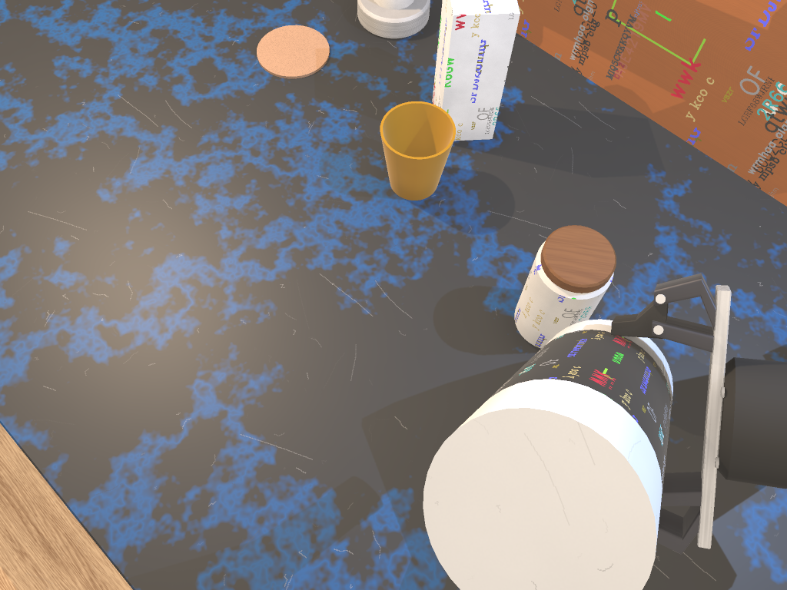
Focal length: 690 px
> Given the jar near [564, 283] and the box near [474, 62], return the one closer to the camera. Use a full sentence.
Measured from the camera, the closer of the jar near [564, 283] and the box near [474, 62] is the jar.
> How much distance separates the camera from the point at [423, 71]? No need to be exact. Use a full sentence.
The camera sees the point at [423, 71] at a depth of 0.97 meters.
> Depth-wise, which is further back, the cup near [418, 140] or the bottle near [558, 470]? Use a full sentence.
Depth comparison of the cup near [418, 140] and the bottle near [558, 470]: the farther is the cup.
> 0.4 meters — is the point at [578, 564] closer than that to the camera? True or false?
true
